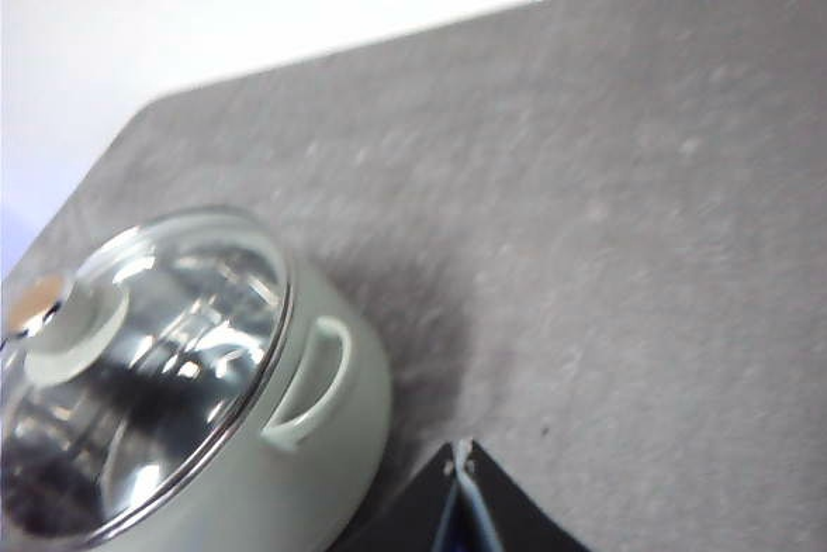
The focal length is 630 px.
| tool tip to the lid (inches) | 15 |
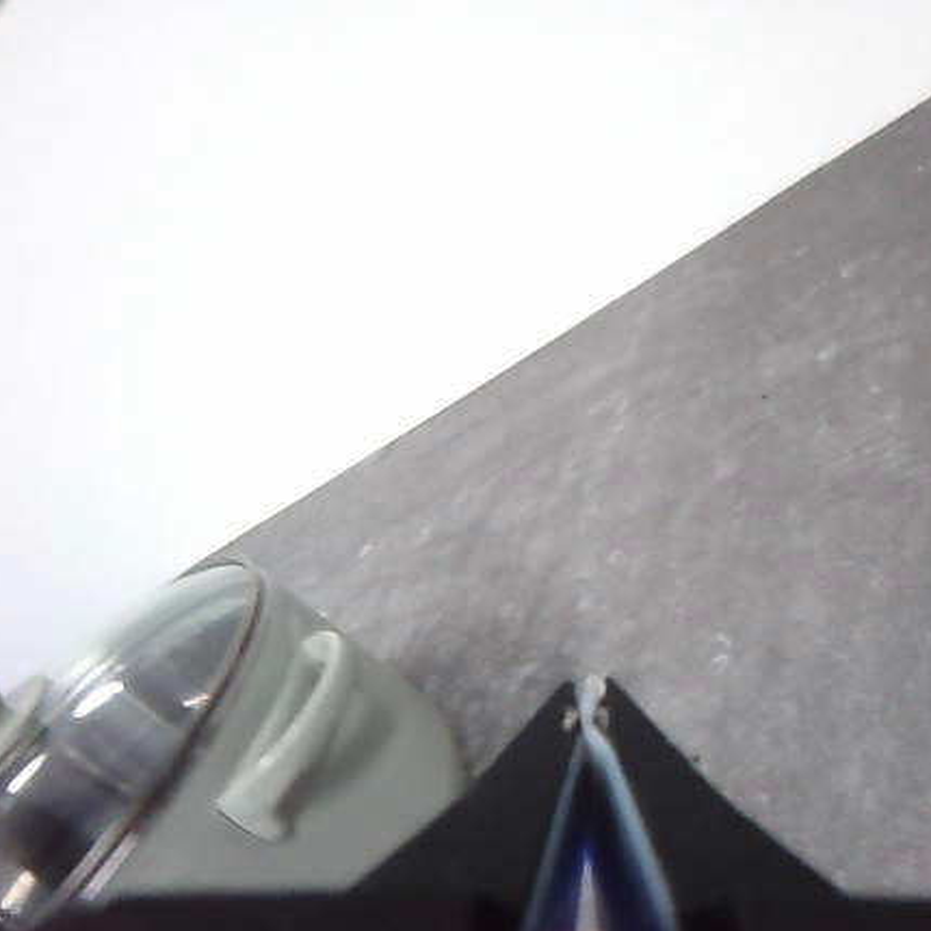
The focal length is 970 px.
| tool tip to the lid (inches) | 13 |
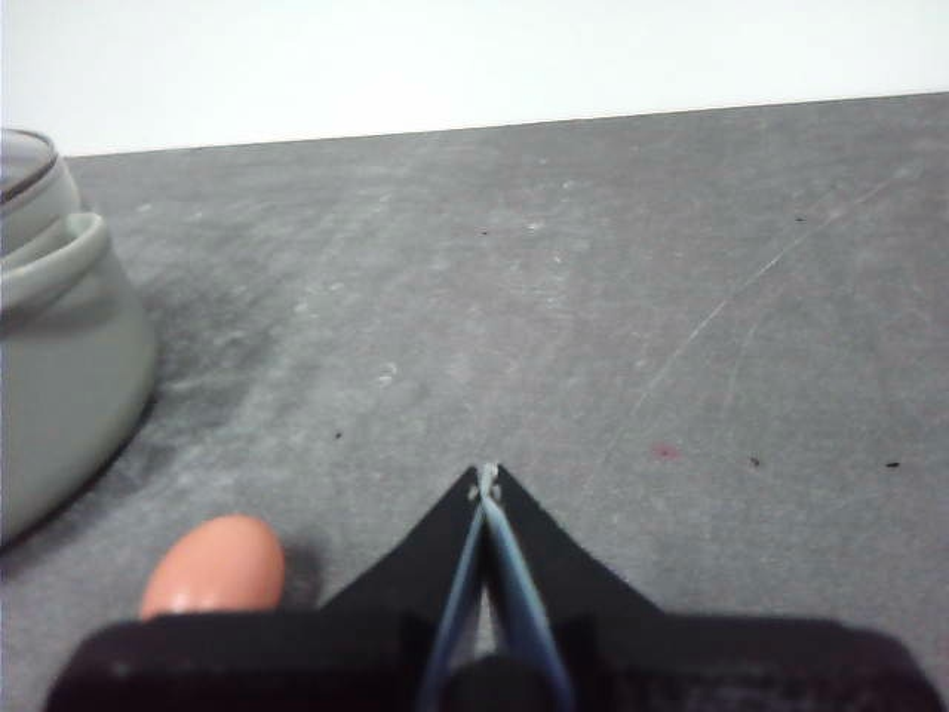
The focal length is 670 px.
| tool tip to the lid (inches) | 13 |
